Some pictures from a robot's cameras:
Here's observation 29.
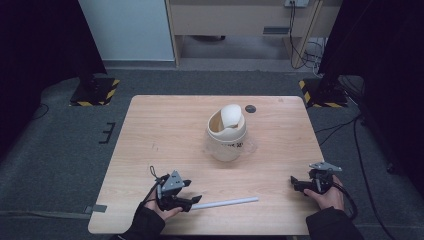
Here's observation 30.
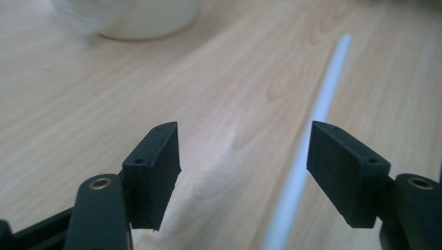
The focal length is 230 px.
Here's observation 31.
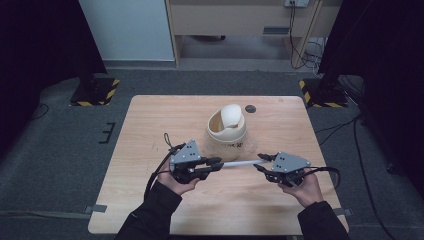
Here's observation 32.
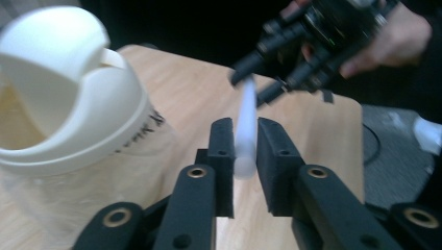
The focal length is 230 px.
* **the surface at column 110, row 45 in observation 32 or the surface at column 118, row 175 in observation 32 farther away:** The surface at column 110, row 45 in observation 32.
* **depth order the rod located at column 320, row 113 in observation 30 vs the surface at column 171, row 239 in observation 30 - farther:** The rod located at column 320, row 113 in observation 30.
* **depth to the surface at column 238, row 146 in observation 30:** 16.4 cm.
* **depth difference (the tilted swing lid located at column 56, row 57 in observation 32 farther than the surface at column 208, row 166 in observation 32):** 8.5 cm.
